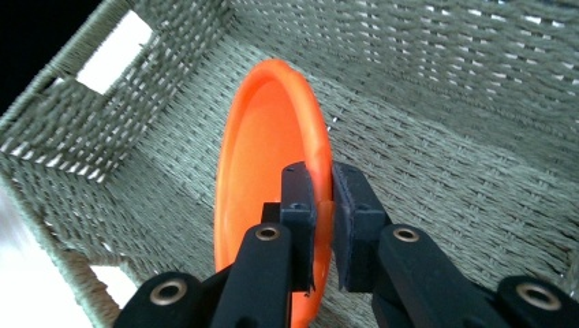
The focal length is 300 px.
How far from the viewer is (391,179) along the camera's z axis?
0.23 meters

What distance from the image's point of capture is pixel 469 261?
0.20 meters

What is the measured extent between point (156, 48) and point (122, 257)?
20.2 centimetres

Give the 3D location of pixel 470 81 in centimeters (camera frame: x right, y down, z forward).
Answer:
(13.2, -6.0, 21.4)

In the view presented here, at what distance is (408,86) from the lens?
10.01 inches

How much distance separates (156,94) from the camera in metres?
0.32

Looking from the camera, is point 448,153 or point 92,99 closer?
point 448,153

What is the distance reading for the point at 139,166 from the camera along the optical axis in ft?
1.06

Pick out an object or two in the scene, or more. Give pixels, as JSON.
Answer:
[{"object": "plate", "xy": [264, 164]}]

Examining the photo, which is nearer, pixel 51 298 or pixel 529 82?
pixel 529 82

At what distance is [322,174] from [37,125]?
27.5 centimetres

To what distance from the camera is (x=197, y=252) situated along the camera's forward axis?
10.54 inches

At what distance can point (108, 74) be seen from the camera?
1.344ft

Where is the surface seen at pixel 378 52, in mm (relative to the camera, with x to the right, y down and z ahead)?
(76, -94, 249)

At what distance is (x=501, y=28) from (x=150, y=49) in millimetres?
289

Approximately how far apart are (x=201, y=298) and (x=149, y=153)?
0.996 feet

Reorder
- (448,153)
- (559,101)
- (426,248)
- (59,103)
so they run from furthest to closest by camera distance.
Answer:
(59,103) → (448,153) → (559,101) → (426,248)

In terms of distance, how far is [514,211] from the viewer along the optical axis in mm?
201
